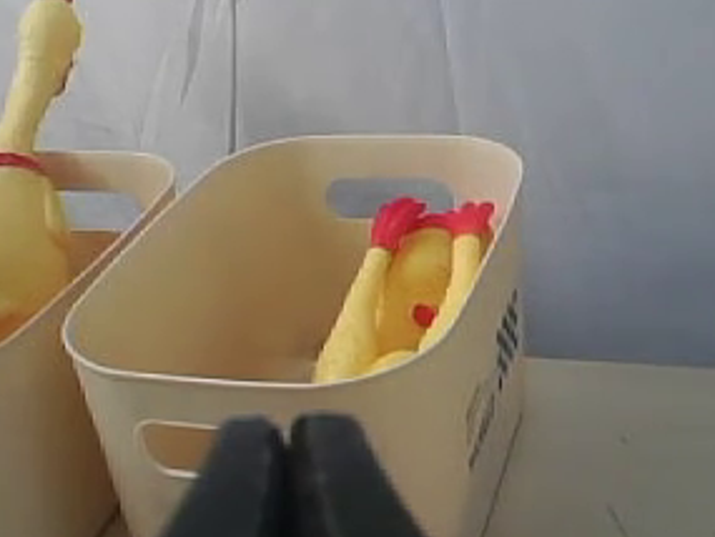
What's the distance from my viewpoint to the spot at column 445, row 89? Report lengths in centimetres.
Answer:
The depth is 79.2 centimetres.
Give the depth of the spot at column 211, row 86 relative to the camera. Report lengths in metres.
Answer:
0.848 metres, roughly.
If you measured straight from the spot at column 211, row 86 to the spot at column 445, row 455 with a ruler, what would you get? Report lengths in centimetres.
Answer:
Close to 41.3 centimetres.
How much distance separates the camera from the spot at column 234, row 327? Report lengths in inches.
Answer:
It's roughly 27.1 inches from the lens.
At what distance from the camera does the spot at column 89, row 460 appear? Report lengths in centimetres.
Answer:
I'd estimate 59.5 centimetres.
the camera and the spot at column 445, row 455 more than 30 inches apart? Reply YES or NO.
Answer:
NO.
